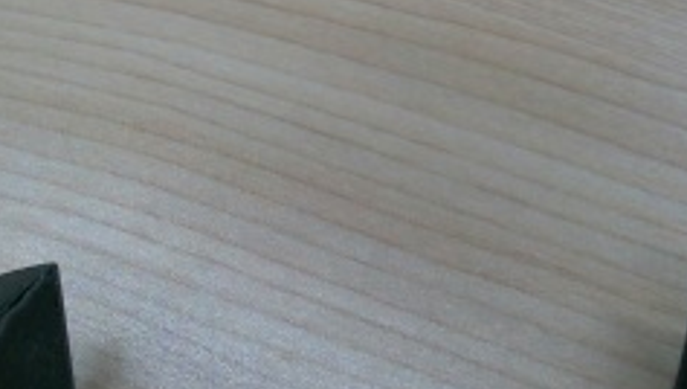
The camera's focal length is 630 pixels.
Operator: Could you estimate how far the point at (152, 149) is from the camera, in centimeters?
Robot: 11.6 centimeters
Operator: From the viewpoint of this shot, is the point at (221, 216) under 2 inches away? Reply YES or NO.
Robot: NO
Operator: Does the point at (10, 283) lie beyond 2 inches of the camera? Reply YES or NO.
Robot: YES
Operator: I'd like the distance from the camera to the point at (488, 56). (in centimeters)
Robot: 13.1 centimeters
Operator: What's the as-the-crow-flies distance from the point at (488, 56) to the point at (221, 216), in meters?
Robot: 0.063 meters
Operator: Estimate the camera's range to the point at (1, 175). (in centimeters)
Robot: 11.2 centimeters
